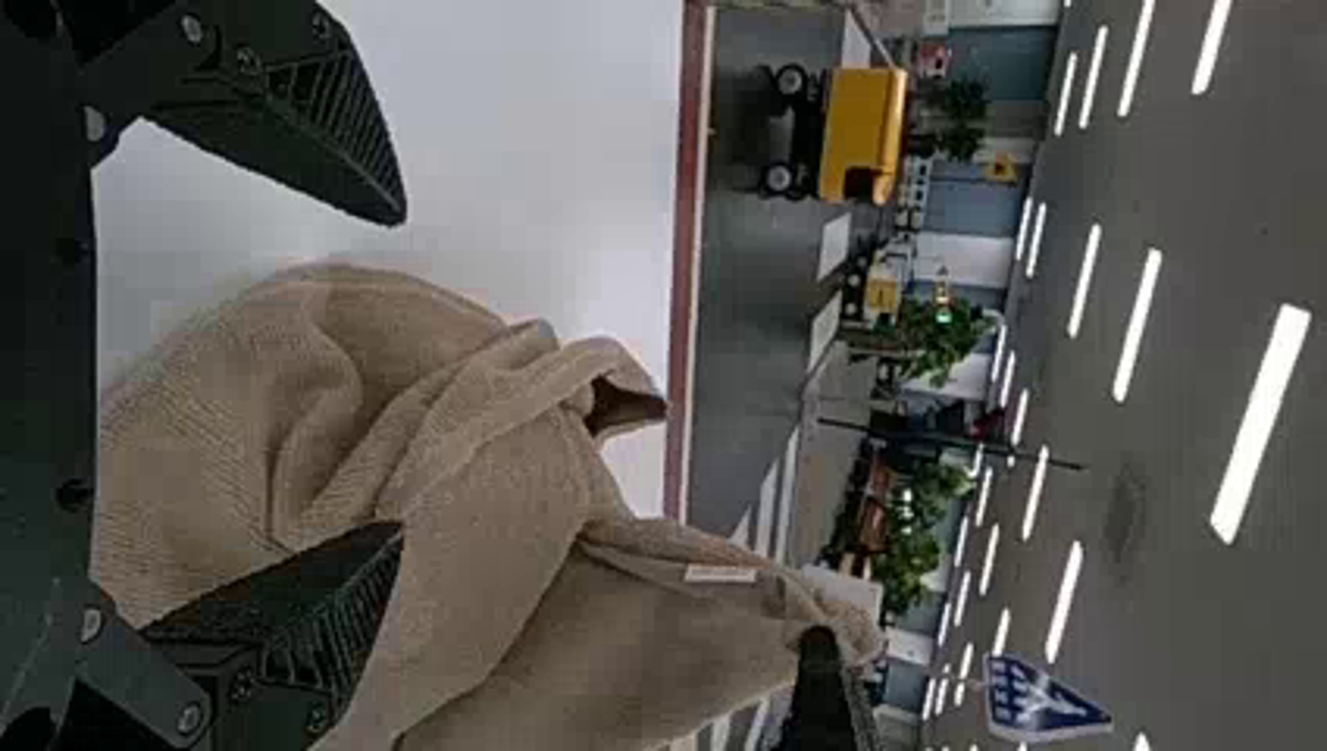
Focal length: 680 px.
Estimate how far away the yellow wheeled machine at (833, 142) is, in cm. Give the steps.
Actual size ≈ 72.2 cm
Opposite edges: (829, 201), (839, 70)
Size in the image = √((839 - 829)² + (201 - 70)²) = 131 px
Depth = focal length · actual size / size in the image = 680 · 72.2 / 131 = 374.8 cm
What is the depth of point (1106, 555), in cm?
548.4
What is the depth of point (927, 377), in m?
8.879
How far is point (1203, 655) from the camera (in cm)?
367.2
